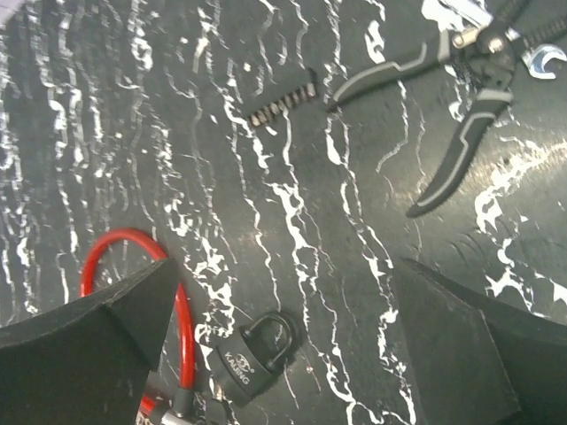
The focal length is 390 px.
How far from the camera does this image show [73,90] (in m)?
0.496

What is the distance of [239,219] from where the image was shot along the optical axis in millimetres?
368

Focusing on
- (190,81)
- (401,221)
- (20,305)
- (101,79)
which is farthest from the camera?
(20,305)

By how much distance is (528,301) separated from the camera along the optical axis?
25.0 centimetres

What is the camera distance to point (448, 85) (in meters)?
0.275

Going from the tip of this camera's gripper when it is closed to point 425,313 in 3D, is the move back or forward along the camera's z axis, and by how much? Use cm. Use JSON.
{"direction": "back", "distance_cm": 3.7}

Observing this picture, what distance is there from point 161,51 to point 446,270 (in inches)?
14.21

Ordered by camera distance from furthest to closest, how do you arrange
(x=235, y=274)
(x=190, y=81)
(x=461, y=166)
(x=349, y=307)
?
(x=190, y=81), (x=235, y=274), (x=349, y=307), (x=461, y=166)

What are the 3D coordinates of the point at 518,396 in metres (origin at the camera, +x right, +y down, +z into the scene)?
(0.043, 0.033, 0.068)

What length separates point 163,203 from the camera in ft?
1.369

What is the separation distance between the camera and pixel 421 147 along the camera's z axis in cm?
28.5

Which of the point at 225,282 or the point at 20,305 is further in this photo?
the point at 20,305

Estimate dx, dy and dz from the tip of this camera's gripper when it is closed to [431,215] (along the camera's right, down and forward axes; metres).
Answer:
(0.109, -0.018, 0.132)

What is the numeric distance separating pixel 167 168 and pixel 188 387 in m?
0.228

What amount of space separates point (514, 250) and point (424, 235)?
5.9cm

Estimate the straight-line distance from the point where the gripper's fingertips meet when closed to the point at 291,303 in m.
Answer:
0.200

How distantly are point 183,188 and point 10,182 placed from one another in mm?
350

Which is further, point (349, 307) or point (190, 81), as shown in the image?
point (190, 81)

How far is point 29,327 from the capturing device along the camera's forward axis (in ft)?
0.274

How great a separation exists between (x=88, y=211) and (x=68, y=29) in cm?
24.0

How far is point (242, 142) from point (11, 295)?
467 mm

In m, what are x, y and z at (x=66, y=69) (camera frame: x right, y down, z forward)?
(-0.285, -0.187, 0.506)

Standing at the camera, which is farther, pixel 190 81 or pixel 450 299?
pixel 190 81

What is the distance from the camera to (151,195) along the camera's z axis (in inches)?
16.79

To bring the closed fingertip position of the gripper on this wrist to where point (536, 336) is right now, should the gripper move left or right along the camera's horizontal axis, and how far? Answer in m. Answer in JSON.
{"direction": "right", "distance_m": 0.045}

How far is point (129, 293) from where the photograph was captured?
106 millimetres

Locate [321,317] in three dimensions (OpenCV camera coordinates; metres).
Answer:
(0.032, 0.089, 0.326)
